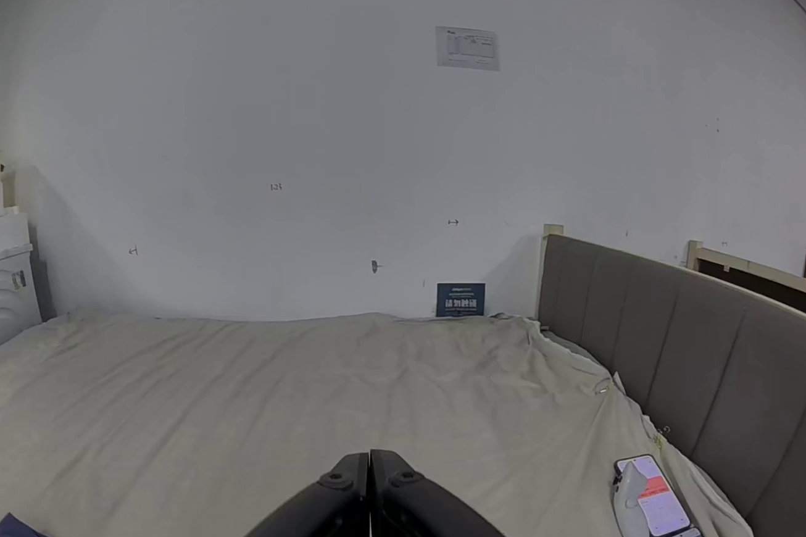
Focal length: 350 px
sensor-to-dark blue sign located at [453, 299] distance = 124.6 centimeters
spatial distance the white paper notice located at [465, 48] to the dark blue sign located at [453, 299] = 91.3 centimeters
